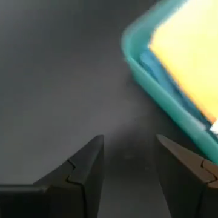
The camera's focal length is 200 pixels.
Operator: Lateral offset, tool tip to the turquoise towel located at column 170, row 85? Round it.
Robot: 4 cm right
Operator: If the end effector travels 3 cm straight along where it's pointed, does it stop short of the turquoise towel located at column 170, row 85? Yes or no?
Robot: yes
